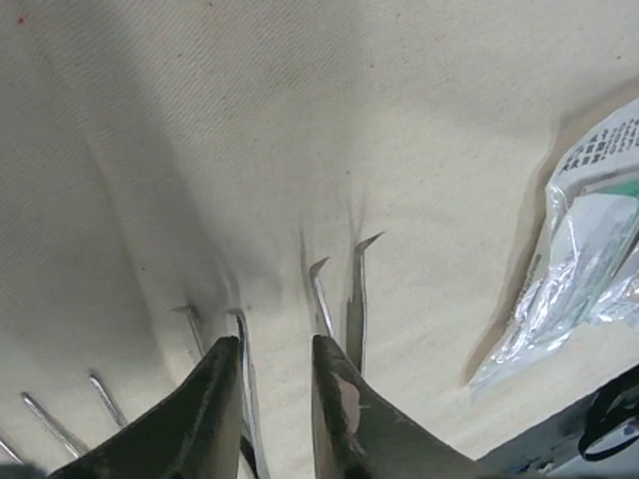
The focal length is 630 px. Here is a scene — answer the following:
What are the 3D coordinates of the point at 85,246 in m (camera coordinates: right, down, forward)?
(-0.043, 0.001, 0.112)

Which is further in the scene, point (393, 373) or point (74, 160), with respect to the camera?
point (393, 373)

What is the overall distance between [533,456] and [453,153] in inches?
11.28

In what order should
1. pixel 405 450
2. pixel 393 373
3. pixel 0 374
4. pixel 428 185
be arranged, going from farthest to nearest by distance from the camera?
pixel 393 373, pixel 428 185, pixel 0 374, pixel 405 450

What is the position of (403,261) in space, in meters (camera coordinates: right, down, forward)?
(0.022, 0.006, 0.168)

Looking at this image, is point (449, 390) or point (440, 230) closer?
point (440, 230)

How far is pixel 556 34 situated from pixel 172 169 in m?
0.088

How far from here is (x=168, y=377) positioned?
0.150 metres

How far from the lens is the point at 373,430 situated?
8.7cm

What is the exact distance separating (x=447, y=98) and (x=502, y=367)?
14.4 cm

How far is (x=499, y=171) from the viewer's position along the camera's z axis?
0.163 meters

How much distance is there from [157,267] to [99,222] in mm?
18

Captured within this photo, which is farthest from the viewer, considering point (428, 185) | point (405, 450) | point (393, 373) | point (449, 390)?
point (449, 390)

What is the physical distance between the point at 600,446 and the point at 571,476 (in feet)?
1.370

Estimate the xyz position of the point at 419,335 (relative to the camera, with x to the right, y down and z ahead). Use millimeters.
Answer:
(32, 31, 202)

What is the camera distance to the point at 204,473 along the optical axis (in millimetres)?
80

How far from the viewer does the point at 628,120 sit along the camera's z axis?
0.175 meters

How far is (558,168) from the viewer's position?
170 millimetres

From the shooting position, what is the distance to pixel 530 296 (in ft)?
0.692

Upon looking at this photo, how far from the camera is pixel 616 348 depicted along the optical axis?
0.313 m

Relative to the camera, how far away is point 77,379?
0.134m

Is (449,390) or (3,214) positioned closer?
(3,214)

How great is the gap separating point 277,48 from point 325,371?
0.058m
